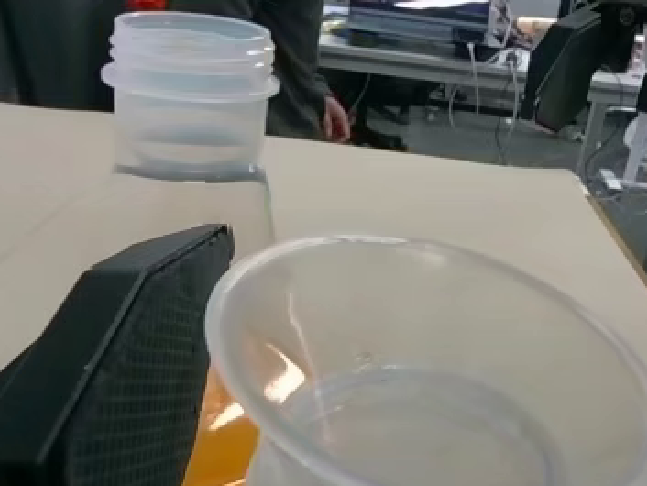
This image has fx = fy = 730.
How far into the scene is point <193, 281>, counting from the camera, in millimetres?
91 millimetres.

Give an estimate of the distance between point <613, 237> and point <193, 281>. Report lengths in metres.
0.523 metres.

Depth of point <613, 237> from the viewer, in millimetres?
552 millimetres.

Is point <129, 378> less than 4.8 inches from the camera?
Yes.

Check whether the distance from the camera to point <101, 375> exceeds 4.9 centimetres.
Yes.

